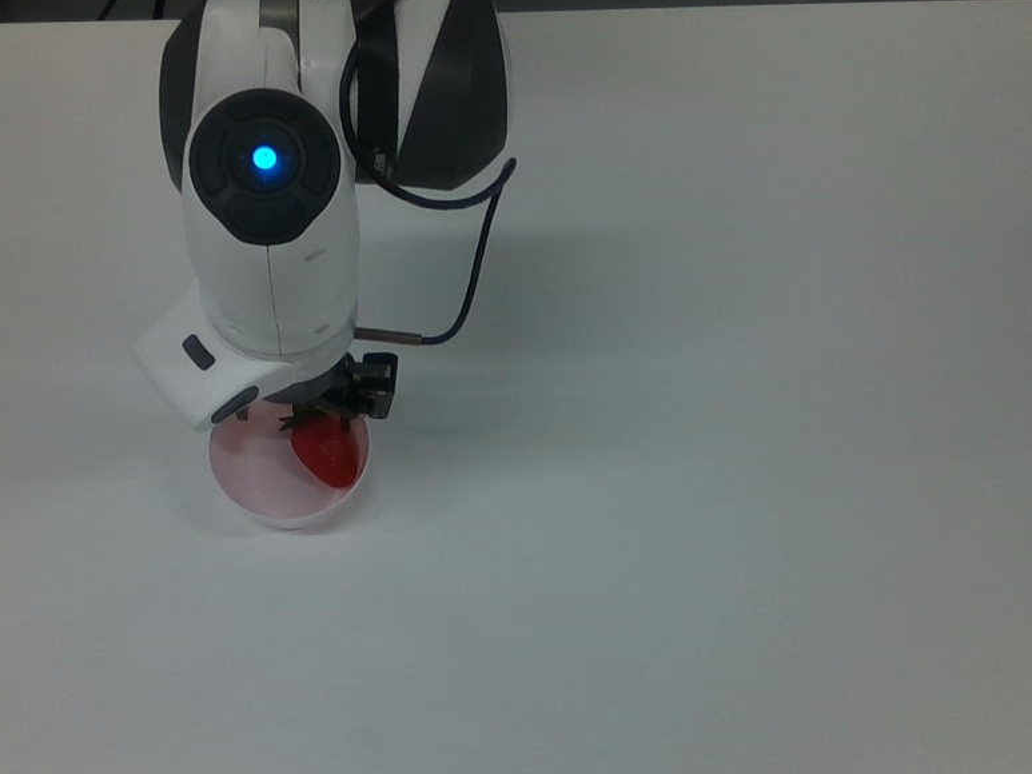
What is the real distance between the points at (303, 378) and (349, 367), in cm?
9.2
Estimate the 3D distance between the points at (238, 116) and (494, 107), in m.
0.143
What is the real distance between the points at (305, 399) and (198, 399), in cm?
9.7
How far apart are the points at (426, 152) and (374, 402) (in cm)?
22.2
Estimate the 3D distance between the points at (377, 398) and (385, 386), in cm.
1.9
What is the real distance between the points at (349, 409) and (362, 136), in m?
0.250
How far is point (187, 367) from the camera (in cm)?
66.0
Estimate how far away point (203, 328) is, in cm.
66.0
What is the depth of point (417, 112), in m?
0.599
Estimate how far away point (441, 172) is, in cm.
62.8
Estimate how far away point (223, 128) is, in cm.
53.5
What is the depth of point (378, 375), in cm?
77.6
